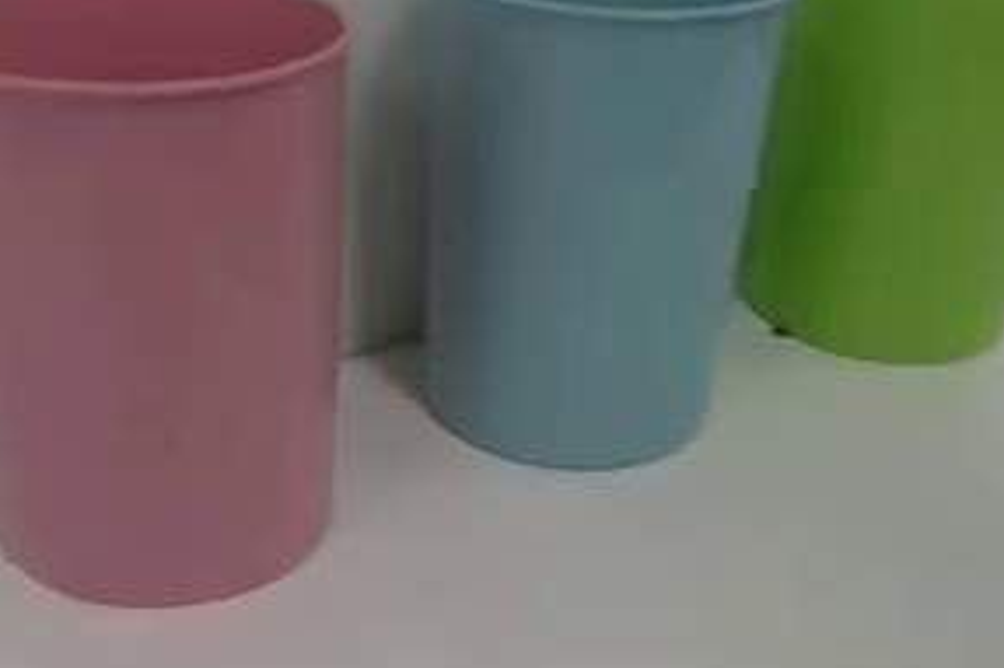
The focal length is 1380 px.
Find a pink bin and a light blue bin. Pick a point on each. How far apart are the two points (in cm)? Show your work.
Pink bin: pixel (145, 229), depth: about 48.3 cm
Light blue bin: pixel (596, 152), depth: about 58.4 cm
Offset in the image plane: about 18.0 cm
Depth offset = 58.4 - 48.3 = 10.1 cm
Total distance = sqrt(offset in the image plane^2 + depth offset^2) = sqrt(18.0^2 + 10.1^2) = 20.6 cm
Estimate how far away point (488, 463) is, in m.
0.675
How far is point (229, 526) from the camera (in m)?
0.563
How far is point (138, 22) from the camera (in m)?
0.590
